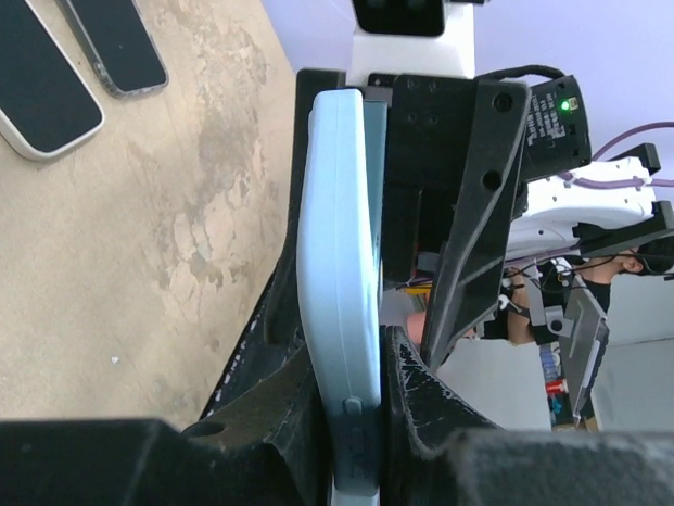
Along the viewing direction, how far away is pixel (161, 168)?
Approx. 0.432 m
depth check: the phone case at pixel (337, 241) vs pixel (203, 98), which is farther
Pixel (203, 98)
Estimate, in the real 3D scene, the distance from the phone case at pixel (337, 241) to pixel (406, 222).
Approx. 0.156 m
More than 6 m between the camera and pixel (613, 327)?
No
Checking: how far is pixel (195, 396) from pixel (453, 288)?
Approx. 0.314 m
